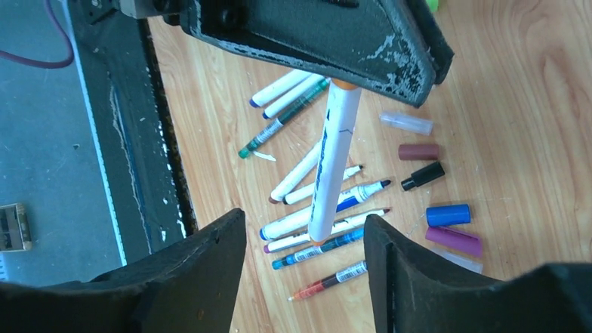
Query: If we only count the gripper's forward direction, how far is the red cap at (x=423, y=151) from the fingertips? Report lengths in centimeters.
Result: 9.7 centimeters.
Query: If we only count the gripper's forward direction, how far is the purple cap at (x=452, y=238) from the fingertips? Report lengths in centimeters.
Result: 4.4 centimeters.
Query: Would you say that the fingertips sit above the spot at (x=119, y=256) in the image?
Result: Yes.
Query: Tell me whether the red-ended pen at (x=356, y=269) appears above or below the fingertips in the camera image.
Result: Below.
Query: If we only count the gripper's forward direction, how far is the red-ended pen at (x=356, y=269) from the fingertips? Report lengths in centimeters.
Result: 4.0 centimeters.
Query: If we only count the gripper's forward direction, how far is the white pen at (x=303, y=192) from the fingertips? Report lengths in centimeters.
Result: 10.3 centimeters.
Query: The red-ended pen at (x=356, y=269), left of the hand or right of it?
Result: Right.
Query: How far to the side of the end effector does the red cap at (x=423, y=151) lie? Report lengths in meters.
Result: Right: 0.089 meters.
